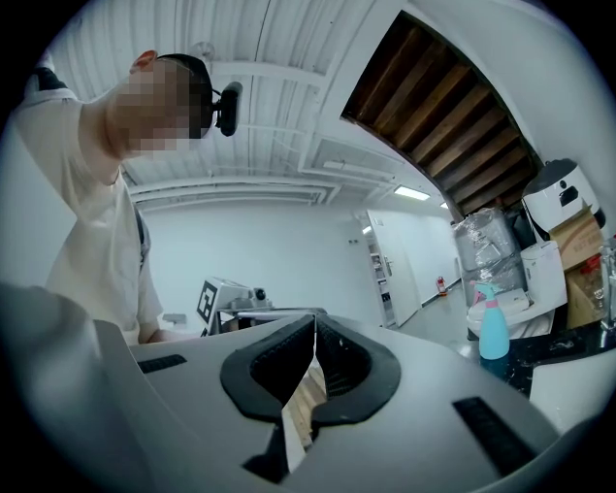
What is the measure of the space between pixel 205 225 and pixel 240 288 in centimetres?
207.3

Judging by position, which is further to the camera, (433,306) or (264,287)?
(433,306)

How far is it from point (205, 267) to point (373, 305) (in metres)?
2.39

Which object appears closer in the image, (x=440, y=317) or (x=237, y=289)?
(x=237, y=289)

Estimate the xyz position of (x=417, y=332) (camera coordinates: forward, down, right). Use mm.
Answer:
(1480, 1135, 1422)

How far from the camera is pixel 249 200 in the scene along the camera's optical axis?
2.07m

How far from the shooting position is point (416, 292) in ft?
7.47

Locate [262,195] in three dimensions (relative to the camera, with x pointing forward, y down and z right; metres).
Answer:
(2.029, -0.739, -0.666)

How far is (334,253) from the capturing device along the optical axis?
213.3 centimetres

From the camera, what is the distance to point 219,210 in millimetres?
1897

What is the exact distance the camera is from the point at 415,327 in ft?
5.32

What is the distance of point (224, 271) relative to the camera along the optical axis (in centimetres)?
166.9

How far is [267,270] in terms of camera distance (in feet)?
5.93

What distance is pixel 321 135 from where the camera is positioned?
135.2cm

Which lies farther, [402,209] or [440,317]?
[402,209]

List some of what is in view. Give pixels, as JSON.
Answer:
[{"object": "spray bottle", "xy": [493, 329]}]

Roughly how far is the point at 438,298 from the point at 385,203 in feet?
7.71

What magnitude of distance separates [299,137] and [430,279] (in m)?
3.50
